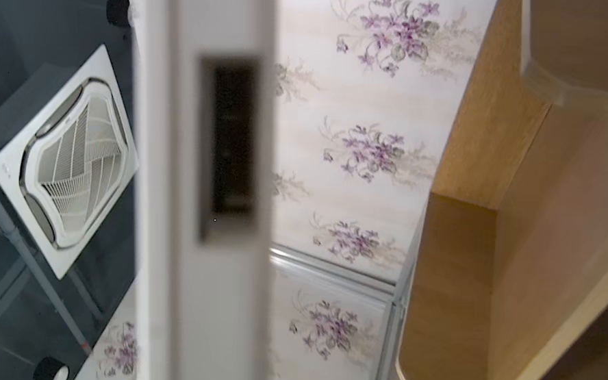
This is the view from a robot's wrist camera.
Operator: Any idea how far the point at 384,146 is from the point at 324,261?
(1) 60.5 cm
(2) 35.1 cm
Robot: 2
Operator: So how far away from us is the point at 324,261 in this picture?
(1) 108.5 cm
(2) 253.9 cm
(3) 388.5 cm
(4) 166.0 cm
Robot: 1
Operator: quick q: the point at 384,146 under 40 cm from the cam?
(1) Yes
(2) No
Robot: 2
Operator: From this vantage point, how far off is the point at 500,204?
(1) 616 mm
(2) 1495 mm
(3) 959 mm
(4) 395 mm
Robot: 1
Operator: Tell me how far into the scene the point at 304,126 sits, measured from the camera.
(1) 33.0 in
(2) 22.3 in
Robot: 1
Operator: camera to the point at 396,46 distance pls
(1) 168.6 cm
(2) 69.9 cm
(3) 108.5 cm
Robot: 2
